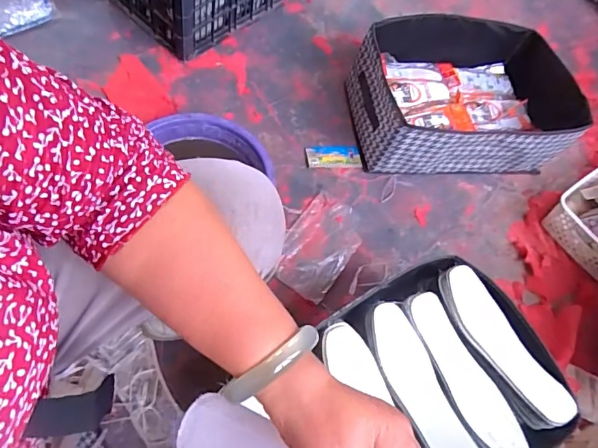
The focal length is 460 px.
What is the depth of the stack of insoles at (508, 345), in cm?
66.0
